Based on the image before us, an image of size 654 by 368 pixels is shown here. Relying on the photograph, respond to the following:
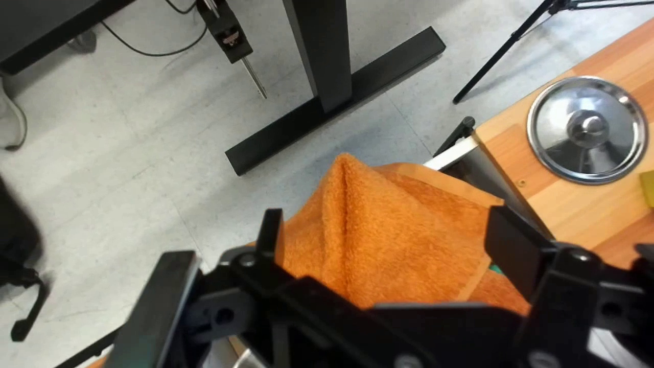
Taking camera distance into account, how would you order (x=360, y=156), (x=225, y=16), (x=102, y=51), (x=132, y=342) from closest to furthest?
(x=132, y=342)
(x=225, y=16)
(x=360, y=156)
(x=102, y=51)

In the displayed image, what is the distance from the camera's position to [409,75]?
89.9 centimetres

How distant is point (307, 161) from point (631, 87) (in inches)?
25.72

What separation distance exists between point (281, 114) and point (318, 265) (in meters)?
0.683

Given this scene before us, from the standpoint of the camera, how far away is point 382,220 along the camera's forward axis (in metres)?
0.293

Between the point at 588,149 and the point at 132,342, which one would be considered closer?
the point at 132,342

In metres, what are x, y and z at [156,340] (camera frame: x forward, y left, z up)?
(0.077, 0.035, -0.032)

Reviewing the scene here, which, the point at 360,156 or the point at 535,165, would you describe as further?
the point at 360,156

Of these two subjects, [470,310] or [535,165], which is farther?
[535,165]

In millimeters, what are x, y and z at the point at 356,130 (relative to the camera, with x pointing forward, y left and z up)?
(895, -69, 132)

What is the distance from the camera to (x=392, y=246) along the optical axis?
0.289 m

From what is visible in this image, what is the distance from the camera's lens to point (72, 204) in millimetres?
972

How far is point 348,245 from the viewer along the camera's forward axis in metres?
0.291

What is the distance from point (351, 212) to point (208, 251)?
26.74 inches

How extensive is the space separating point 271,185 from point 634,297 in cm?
83.0

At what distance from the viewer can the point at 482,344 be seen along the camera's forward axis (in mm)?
80

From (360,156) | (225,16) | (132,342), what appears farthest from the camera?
(360,156)

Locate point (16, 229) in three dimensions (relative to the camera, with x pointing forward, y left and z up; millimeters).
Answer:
(919, 760, -108)

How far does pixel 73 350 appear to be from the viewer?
89.0 centimetres

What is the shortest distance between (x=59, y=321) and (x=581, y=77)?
113.3cm

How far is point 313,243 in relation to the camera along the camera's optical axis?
33.1 cm

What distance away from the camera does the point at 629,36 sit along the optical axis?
33.5 cm

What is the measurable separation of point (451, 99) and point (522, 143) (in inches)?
23.18
